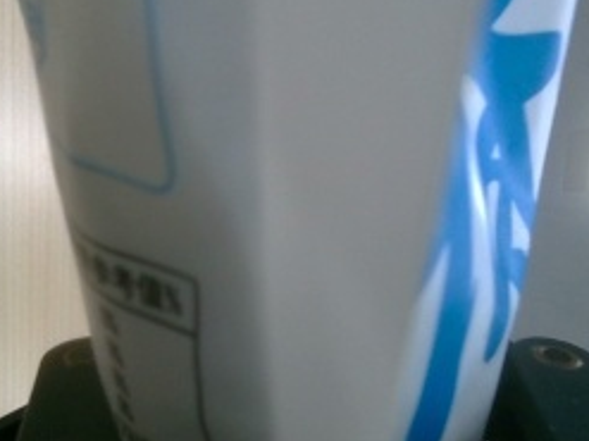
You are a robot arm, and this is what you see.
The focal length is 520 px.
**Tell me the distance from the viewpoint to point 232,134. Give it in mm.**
Approximately 44 millimetres.

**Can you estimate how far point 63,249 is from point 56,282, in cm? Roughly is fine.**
Best guess: 2 centimetres.

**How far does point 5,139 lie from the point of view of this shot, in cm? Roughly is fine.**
Point 5,139 sits about 22 centimetres away.

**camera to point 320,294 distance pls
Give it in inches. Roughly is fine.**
2 inches, roughly.

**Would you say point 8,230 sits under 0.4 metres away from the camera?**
Yes

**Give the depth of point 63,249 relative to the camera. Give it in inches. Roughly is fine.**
Around 11 inches.

